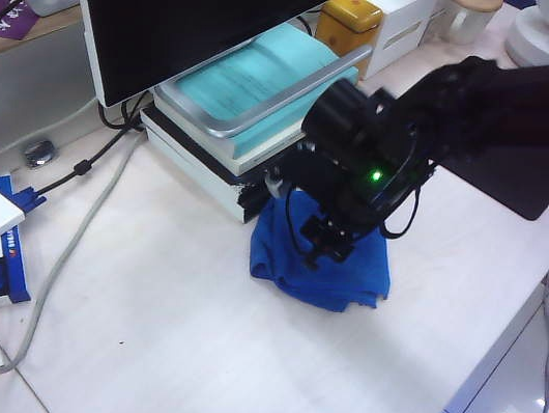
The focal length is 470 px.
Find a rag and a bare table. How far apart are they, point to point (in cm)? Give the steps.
Rag: at (331, 281), depth ≈ 57.3 cm
Bare table: at (198, 343), depth ≈ 53.4 cm
Gap in the image plane ≈ 17.4 cm
Depth gap = 57.3 − 53.4 = 3.9 cm
Distance = √(gap in the image plane² + depth gap²) = √(17.4² + 3.9²) = 17.8 cm
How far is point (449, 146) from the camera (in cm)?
35.1
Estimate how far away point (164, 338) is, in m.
0.54
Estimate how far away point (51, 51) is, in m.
0.59
